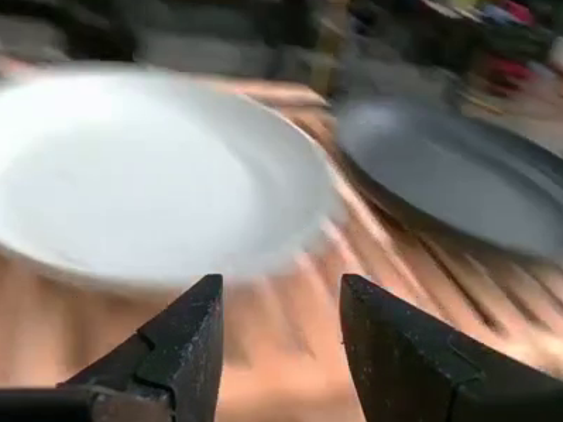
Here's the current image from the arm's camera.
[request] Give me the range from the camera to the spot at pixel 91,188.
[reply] 23.2 centimeters
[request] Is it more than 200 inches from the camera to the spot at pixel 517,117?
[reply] no
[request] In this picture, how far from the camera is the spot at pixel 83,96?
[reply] 27.0 centimeters
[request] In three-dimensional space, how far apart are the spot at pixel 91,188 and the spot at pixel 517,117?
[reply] 416.6 centimeters
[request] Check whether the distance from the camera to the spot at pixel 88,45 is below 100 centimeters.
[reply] yes
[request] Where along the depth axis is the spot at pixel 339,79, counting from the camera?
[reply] 345.3 centimeters
